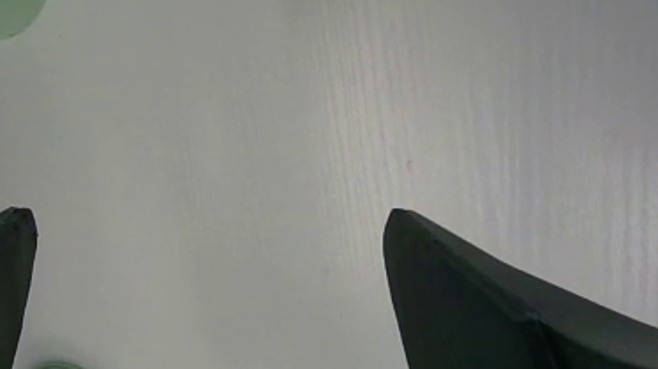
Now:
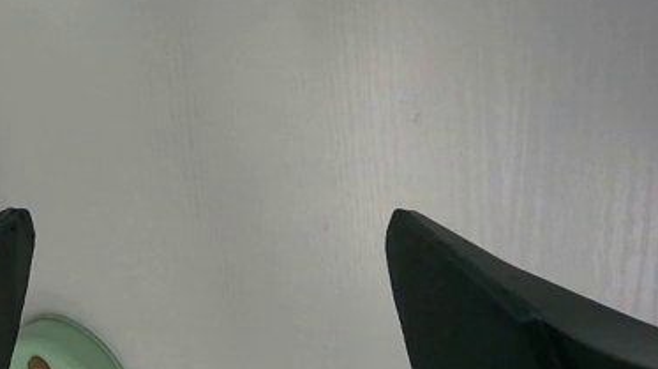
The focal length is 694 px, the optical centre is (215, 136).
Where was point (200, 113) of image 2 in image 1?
[193, 160]
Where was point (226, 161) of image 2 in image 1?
[223, 206]
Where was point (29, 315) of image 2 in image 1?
[37, 359]
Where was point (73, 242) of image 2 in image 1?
[76, 290]
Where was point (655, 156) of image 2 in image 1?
[649, 186]
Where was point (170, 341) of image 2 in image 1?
out of view
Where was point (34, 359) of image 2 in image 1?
out of view
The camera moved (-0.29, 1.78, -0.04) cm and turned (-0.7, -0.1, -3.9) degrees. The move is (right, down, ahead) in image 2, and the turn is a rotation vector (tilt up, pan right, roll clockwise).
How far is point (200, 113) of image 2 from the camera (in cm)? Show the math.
Match in image 1: (193, 160)
Lens distortion: small
Without the rotation = (193, 160) rotated by (0.7, 0.1, 3.9) degrees = (193, 150)
Parallax in y = 150 - 113 = 37 px
Pixels from centre = 150 - 136 = 14 px
Depth = (focal length * move down - pixels from centre * move ahead) / parallax = (694 * 1.78 - 14 * (-0.04)) / 37 = (1235.32 - (-0.56)) / 37 = 1235.88 / 37 = 33.4 cm
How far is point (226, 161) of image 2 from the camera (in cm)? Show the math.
Match in image 1: (223, 206)
Lens distortion: small
Without the rotation = (223, 206) rotated by (0.7, 0.1, 3.9) degrees = (220, 198)
Parallax in y = 198 - 161 = 37 px
Pixels from centre = 198 - 136 = 62 px
Depth = (focal length * move down - pixels from centre * move ahead) / parallax = (694 * 1.78 - 62 * (-0.04)) / 37 = (1235.32 - (-2.48)) / 37 = 1237.8 / 37 = 33.5 cm
